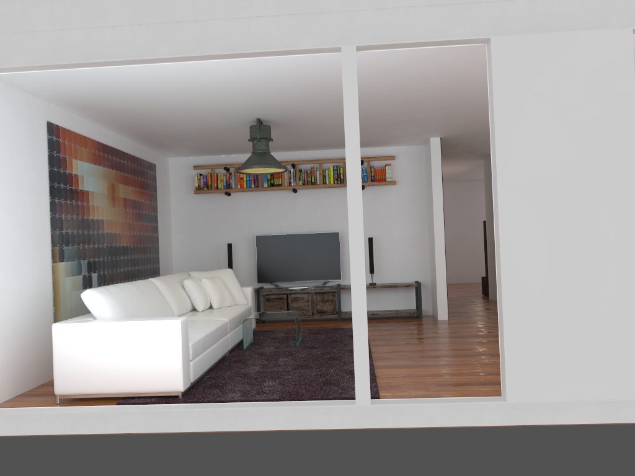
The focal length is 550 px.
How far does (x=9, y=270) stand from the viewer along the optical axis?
4.35m

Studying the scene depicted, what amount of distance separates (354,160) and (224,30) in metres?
1.14

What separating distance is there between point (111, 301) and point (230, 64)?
2.09 metres

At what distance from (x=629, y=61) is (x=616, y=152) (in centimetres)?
52

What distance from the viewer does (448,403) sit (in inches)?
124

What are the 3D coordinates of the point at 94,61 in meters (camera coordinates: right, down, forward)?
(-1.34, -1.06, 3.30)

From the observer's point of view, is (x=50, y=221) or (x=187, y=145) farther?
(x=187, y=145)

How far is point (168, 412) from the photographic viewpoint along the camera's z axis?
3354 millimetres

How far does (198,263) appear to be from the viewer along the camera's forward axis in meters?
8.31

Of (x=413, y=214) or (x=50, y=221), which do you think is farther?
(x=413, y=214)

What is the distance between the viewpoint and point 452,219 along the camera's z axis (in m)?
13.6

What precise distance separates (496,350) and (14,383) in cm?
427

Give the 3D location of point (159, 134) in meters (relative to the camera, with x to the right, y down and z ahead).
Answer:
(-1.90, -1.25, 6.60)

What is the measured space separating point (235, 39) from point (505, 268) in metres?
2.11

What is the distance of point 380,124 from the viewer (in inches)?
259

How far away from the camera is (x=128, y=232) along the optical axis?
263 inches

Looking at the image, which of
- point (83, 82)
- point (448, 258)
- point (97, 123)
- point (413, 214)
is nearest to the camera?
point (83, 82)

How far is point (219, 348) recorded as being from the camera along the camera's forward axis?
5.10 metres

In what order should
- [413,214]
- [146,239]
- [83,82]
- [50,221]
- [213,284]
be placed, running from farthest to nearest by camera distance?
[413,214] > [146,239] > [213,284] > [50,221] > [83,82]

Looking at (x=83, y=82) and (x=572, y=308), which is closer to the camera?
(x=572, y=308)

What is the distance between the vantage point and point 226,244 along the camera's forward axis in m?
8.28

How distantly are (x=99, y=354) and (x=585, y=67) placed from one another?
3732mm

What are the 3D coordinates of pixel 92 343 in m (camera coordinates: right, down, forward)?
(-1.66, 0.77, 4.04)
